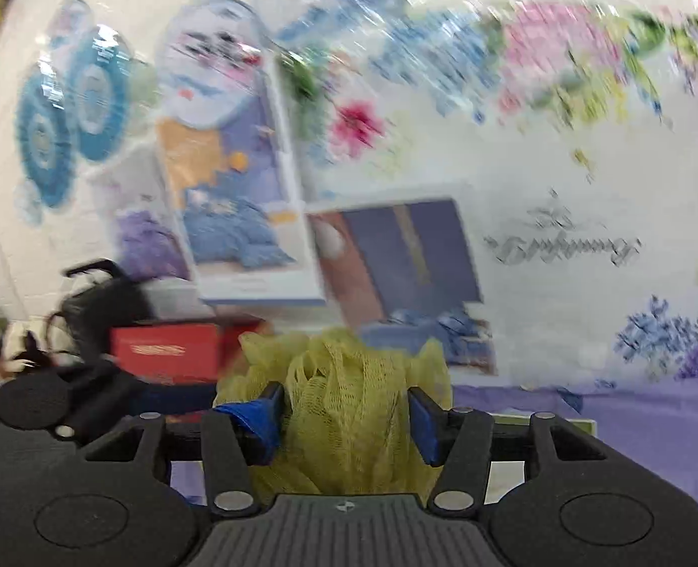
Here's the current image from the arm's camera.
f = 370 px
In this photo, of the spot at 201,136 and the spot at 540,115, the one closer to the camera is the spot at 540,115.
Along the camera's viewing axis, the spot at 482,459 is 2.7 inches out.
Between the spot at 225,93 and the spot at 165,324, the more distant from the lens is the spot at 165,324.
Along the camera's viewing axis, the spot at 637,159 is 9.3 inches out.
